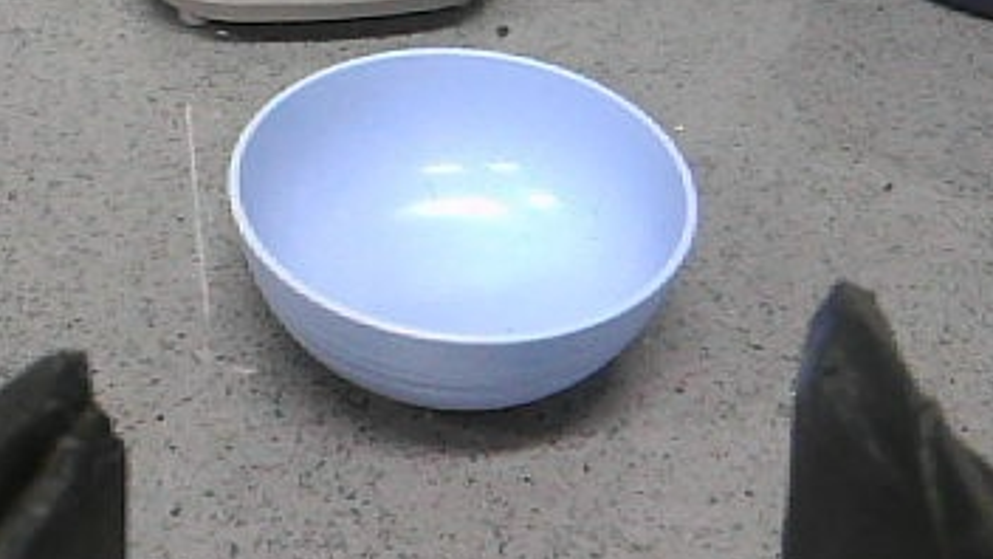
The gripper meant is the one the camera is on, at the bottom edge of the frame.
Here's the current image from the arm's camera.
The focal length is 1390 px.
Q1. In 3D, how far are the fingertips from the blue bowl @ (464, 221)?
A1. roughly 338mm

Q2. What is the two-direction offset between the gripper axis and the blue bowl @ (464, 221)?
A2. 3mm left and 107mm down

